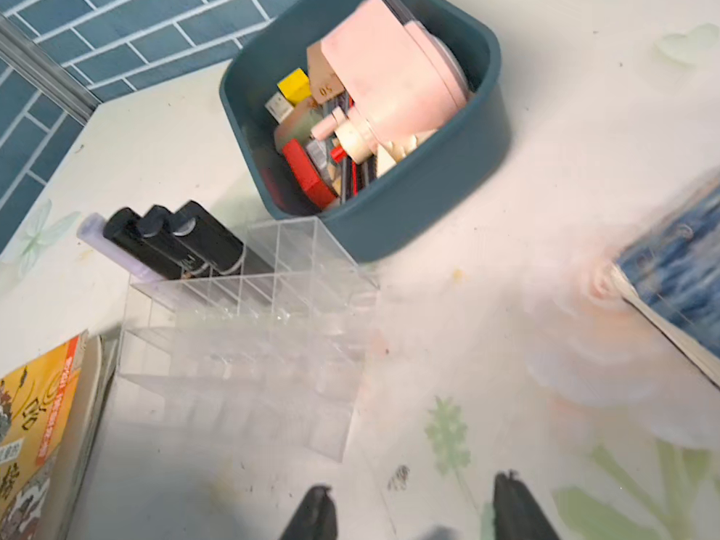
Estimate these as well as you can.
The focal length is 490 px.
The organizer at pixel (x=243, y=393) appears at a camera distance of thirty-one centimetres.
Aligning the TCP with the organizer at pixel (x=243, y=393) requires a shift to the left.
